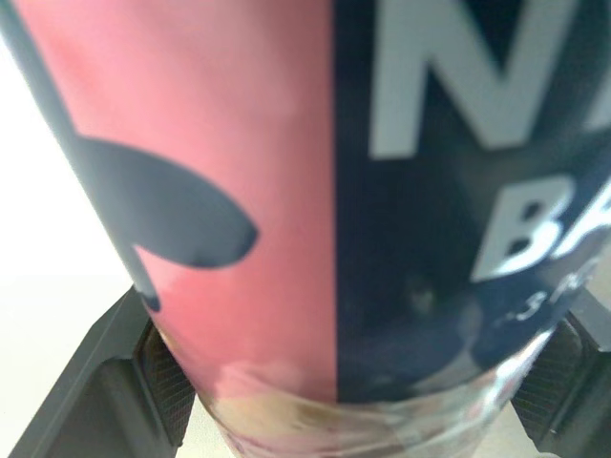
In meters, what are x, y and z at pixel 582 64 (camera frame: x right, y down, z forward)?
(0.025, -0.015, 0.034)

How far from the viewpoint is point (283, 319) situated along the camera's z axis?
0.048m

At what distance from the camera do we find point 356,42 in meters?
0.031

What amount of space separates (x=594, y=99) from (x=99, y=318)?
73 millimetres

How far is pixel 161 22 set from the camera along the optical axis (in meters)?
0.032

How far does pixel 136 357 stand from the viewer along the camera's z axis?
0.057m

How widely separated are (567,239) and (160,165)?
49 millimetres

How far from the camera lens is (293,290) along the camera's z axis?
45mm

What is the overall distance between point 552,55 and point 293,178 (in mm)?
26

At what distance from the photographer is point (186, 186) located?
0.041m

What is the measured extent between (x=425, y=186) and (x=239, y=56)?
2.2cm

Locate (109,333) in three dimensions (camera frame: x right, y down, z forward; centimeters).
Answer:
(-3.1, 1.7, 5.9)

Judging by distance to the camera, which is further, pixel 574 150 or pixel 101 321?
pixel 101 321

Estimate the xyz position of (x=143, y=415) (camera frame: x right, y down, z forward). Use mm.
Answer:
(-26, 30, 60)

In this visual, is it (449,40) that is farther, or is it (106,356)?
(106,356)

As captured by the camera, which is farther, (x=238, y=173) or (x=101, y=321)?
(x=101, y=321)

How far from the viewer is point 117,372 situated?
0.186 feet

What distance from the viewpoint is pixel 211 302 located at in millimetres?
50

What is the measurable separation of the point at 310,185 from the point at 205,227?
0.045 feet

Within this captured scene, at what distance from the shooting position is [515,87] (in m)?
0.034
